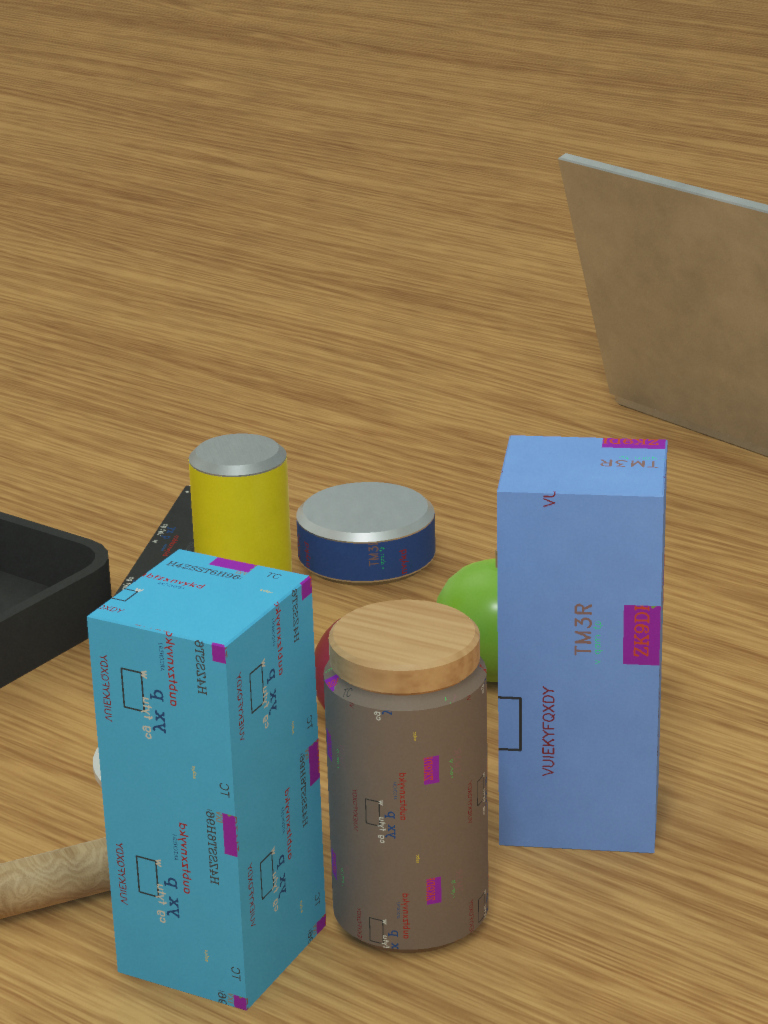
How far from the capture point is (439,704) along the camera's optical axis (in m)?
1.000

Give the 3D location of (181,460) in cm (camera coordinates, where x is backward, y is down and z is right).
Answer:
(-159.0, -3.5, -13.9)

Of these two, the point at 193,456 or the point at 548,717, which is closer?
the point at 548,717

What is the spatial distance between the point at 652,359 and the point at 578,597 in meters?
0.556

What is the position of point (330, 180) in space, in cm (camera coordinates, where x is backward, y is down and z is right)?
(-221.0, -31.5, -5.1)

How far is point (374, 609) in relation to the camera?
1.042 metres

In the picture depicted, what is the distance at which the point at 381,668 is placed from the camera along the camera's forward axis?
994 mm

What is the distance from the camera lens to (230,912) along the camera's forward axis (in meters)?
0.999

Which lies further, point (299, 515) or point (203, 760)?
point (299, 515)

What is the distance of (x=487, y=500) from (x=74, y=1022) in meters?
0.588

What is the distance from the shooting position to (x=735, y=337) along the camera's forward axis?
59.91 inches

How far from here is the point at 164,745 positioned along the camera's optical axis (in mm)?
980

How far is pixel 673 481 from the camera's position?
1536 millimetres

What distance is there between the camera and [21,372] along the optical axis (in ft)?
5.759

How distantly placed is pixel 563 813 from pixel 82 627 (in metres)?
0.351

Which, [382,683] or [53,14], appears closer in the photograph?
[382,683]

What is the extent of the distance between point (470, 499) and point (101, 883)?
49.9cm
